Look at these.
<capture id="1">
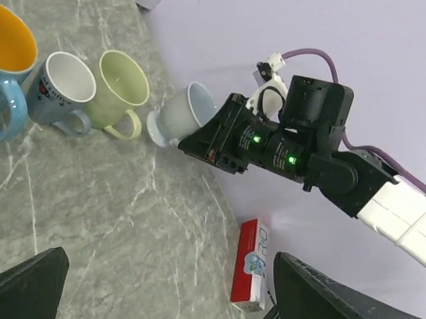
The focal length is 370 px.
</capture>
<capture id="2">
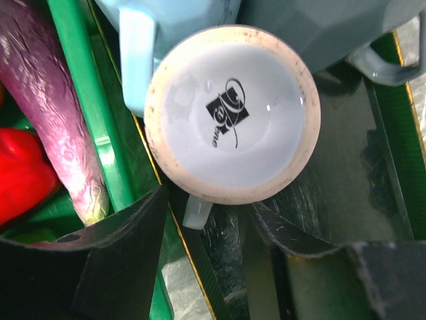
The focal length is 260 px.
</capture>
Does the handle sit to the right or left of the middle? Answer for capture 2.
left
